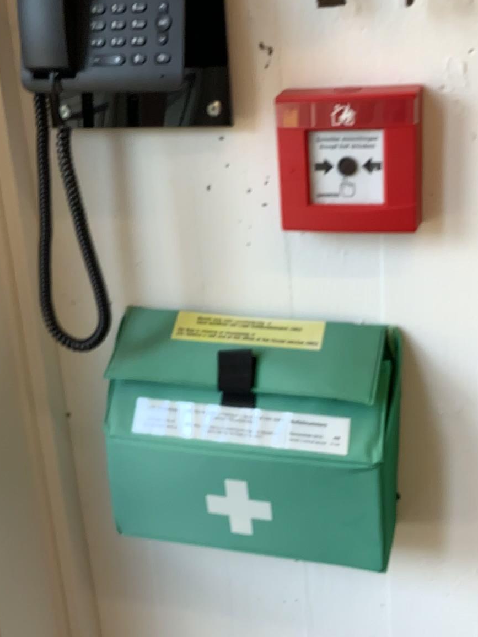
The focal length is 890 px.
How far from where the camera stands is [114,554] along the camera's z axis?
1.16m

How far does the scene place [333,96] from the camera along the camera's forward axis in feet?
2.70

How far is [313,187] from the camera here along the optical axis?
86cm

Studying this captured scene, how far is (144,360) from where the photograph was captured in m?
0.95

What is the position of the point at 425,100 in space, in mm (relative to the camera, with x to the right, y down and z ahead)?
(173, -203, 821)

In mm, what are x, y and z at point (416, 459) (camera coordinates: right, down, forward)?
(194, 154, 978)

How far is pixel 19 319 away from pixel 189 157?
275mm

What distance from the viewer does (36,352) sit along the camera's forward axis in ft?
3.42

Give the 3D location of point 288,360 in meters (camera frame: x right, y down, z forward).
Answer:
(0.05, 0.04, 0.90)

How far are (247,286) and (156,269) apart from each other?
0.34 feet

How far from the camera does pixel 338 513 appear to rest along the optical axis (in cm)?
92

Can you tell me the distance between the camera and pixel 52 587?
3.73 feet

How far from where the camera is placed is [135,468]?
0.96m

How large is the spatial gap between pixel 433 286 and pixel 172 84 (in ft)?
1.08

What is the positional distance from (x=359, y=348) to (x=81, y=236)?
306 millimetres

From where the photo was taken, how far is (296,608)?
1.10 metres
